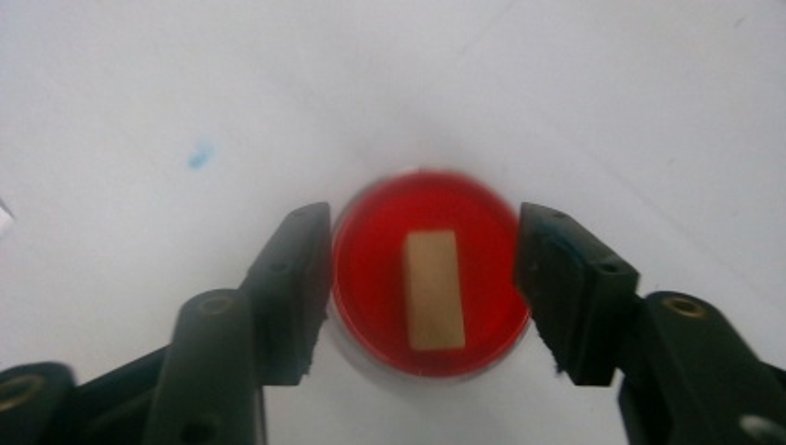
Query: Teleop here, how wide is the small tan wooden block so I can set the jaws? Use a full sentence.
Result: The span of the small tan wooden block from edge to edge is 17 mm.
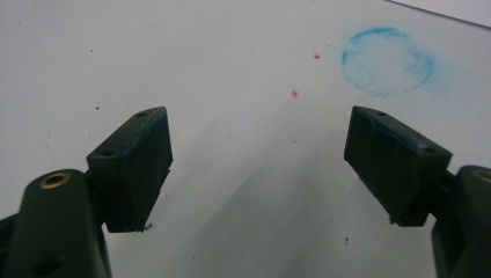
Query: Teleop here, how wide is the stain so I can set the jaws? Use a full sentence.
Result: The span of the stain from edge to edge is 47 mm.
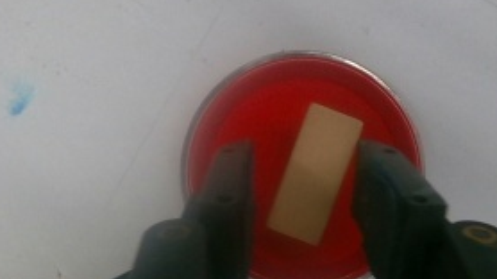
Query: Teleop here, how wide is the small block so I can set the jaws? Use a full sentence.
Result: The span of the small block from edge to edge is 14 mm.
